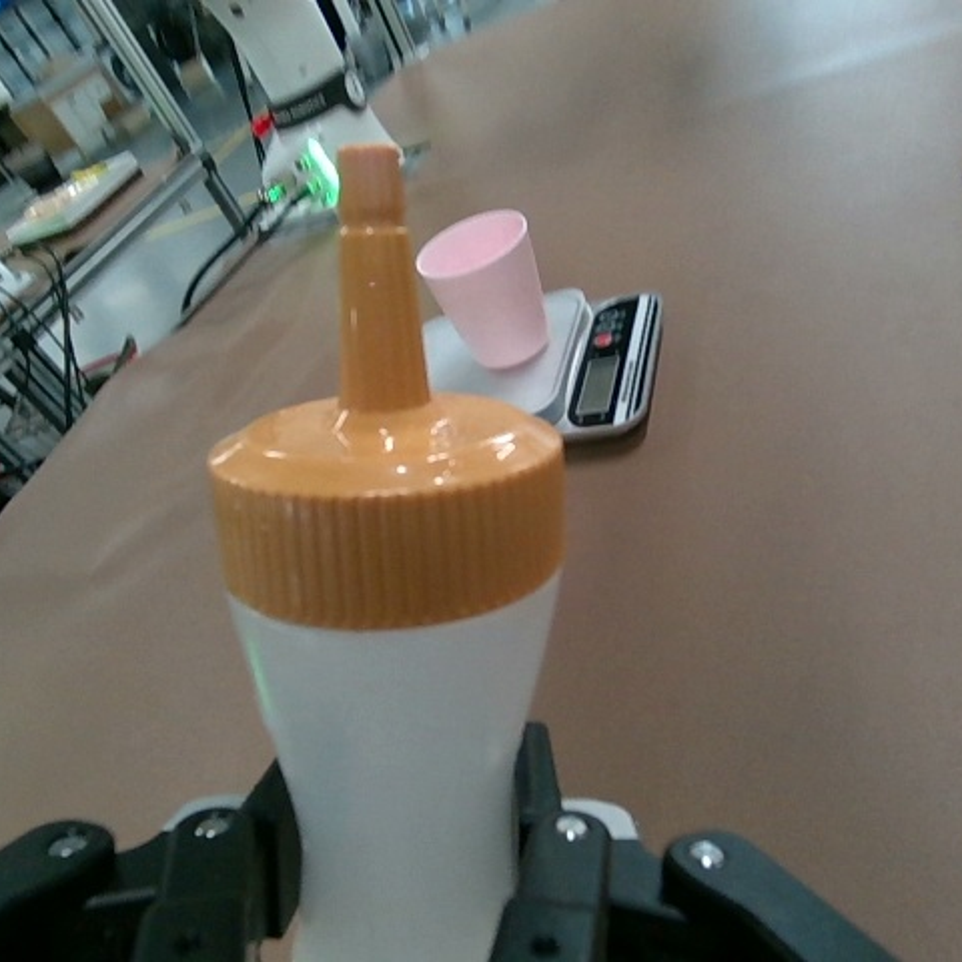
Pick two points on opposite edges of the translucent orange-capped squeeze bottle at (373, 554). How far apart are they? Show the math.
True size ≈ 4.3 cm
Endpoints: (223, 554), (562, 554)
Size in the image = 562 - 223 = 339 px
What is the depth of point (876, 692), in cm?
31.9
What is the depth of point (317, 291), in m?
0.876
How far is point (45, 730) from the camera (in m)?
0.522
